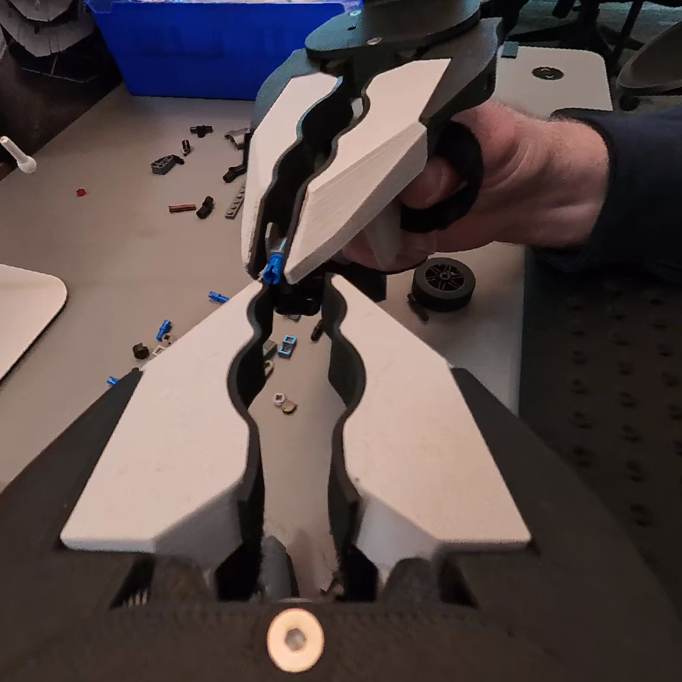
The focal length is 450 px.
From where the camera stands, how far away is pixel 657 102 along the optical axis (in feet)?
5.543

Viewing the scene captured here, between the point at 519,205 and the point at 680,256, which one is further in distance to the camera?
the point at 680,256

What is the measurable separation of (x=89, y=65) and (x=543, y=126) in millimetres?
522

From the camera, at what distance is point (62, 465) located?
7.0cm

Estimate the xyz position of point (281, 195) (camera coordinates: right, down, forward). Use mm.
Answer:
(-20, -46, 140)

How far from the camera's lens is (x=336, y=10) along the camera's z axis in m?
0.428

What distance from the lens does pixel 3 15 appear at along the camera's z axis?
0.383 m

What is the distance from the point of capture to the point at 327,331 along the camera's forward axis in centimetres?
12.3

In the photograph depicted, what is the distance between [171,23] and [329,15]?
16.9 centimetres

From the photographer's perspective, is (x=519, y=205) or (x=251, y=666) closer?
(x=251, y=666)

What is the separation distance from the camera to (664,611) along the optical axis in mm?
61

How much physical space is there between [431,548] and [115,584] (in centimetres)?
4.2

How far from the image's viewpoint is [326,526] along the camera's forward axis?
0.784 ft

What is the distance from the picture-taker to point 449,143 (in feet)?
0.570

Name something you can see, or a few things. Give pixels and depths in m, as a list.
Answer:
- grey work table (87, 255): 0.358 m
- black wheel (443, 280): 0.329 m
- blue pin (272, 270): 0.126 m

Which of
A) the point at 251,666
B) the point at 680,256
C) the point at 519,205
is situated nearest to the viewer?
the point at 251,666

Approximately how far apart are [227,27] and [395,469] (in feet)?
1.724

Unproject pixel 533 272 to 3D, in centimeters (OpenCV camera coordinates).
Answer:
(13.4, -4.9, 33.5)
